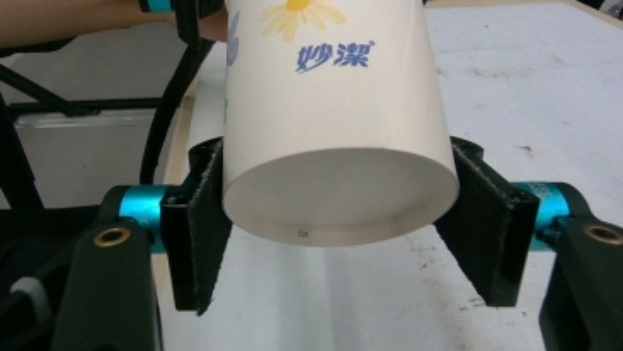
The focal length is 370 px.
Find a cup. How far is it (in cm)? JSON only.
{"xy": [332, 103], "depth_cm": 6.3}
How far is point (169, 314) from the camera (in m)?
0.187
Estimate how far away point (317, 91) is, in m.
0.064
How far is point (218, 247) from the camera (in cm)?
8.3
